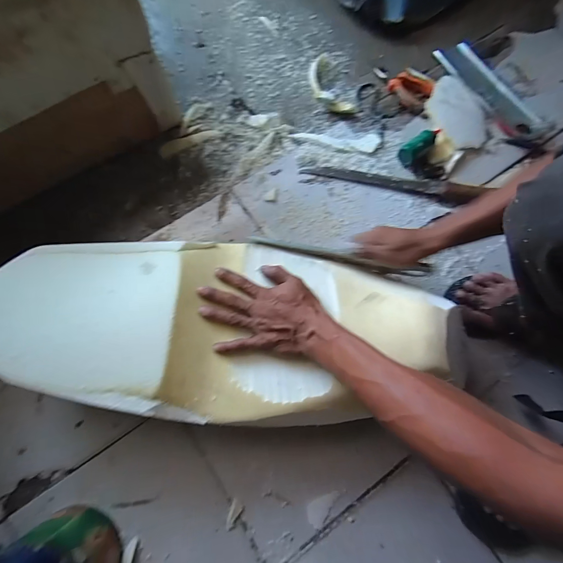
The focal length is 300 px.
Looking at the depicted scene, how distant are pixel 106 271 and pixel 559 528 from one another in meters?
0.522

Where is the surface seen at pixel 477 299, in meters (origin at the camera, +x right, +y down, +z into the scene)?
(0.351, 0.031, 0.532)

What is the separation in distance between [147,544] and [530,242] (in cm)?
64.1

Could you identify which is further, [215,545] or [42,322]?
[215,545]

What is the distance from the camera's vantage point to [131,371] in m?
0.404

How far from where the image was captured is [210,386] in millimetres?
414

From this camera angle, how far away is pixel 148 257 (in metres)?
0.438

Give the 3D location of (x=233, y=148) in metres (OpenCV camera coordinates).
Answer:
(-0.103, -0.288, 0.643)

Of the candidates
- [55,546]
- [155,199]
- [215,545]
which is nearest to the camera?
[55,546]

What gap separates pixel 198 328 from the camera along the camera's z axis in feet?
1.378

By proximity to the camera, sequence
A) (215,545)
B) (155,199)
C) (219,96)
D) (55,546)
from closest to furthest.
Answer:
(55,546), (215,545), (155,199), (219,96)

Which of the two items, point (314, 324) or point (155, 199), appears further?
point (155, 199)

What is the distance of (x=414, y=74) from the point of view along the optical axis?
0.684m

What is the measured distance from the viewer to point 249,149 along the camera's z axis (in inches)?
25.35

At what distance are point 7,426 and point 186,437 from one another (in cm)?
29.8

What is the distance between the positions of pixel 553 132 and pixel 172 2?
0.926m

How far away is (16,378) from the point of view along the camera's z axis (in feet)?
1.272

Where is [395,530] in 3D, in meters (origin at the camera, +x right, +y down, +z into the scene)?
(0.177, 0.386, 0.462)

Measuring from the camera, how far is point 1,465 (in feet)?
1.592

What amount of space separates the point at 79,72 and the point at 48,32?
62mm

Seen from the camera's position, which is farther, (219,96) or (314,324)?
(219,96)

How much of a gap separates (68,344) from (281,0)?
900 millimetres

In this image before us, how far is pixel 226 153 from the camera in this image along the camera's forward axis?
0.641m
